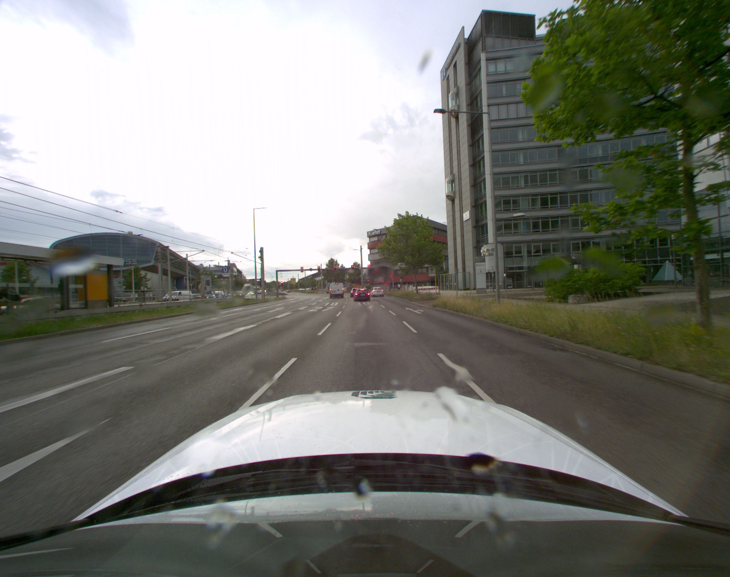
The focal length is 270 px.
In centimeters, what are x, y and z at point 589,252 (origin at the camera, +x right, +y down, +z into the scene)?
(3186, -502, 3972)

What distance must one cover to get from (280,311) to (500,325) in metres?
13.7

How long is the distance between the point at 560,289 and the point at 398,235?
56.9ft

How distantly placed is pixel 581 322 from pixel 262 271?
36.9m

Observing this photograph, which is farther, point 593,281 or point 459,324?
point 593,281

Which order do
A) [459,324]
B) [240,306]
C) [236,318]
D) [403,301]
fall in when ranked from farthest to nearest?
[403,301] > [240,306] > [236,318] > [459,324]

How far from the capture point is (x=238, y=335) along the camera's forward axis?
9.06 meters

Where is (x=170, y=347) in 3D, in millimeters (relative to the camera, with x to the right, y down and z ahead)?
(-5424, 1622, 7423)

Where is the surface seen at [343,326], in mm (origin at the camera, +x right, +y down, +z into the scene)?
(-1059, 1551, 10875)

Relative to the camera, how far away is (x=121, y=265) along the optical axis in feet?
50.6

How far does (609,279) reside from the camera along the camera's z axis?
648 inches

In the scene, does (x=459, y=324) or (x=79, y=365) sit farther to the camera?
(x=459, y=324)

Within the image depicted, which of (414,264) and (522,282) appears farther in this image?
(522,282)

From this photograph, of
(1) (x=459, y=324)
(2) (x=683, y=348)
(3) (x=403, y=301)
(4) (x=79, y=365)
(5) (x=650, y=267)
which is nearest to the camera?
(2) (x=683, y=348)

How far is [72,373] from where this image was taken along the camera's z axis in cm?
520

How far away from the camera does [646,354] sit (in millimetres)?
5088

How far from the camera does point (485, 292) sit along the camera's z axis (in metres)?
32.7

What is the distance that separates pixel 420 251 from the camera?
30.1 meters

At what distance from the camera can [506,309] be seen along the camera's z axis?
11.2 metres

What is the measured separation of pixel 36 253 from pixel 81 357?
29.6ft

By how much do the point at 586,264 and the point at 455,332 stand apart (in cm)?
4168

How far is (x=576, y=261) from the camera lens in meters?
35.4

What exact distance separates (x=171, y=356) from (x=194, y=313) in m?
13.1
